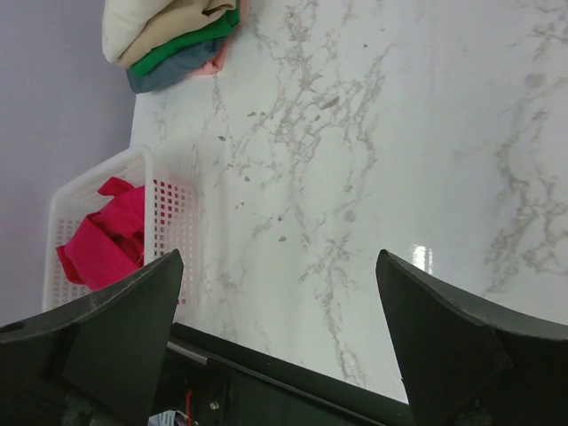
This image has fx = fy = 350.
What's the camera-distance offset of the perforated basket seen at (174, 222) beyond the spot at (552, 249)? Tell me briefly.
It's 217mm farther away.
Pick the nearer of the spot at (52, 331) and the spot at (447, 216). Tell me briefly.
the spot at (52, 331)
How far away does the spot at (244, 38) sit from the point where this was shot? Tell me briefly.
It's 511mm away.
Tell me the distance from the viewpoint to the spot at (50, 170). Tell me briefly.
About 640mm from the camera.
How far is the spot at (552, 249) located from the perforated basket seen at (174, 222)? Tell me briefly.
About 411mm apart.
